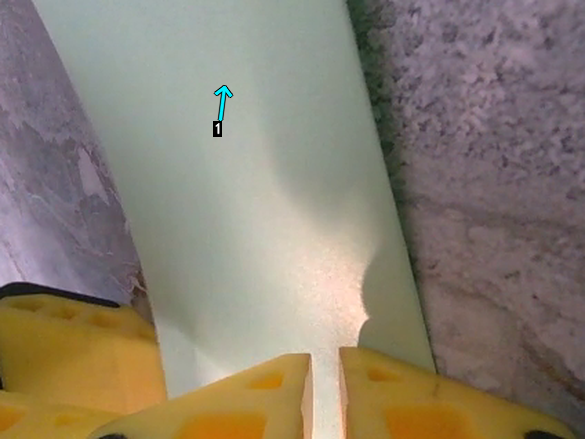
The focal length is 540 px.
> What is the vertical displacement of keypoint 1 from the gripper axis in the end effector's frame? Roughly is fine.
5cm up
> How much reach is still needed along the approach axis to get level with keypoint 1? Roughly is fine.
2cm
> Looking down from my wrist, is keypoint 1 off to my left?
Yes
